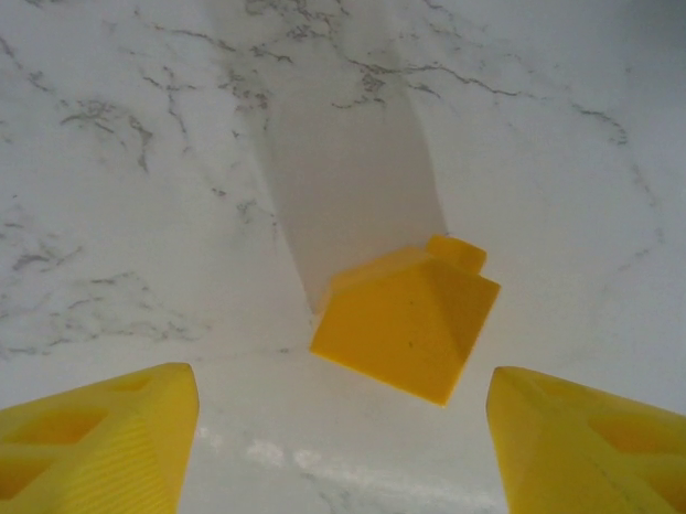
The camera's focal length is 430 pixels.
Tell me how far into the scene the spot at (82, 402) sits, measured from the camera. Looks like 73 mm.
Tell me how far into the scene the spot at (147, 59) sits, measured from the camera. Looks like 112 mm.
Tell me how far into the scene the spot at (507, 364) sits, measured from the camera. Looks like 123 mm.
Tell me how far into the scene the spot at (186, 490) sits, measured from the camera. Looks like 124 mm.
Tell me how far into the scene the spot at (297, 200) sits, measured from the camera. Looks like 117 mm.
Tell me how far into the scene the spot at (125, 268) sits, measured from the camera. Looks like 117 mm.
